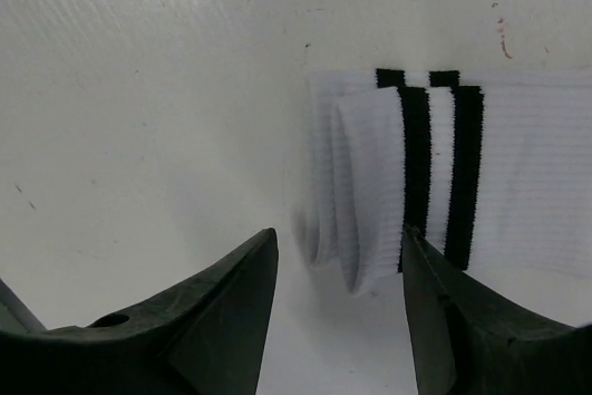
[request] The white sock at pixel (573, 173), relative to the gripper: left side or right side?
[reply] Right
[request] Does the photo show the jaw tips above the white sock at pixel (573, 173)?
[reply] No
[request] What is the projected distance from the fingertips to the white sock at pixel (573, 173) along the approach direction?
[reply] 28 millimeters
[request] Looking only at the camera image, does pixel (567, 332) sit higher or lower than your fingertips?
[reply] Lower
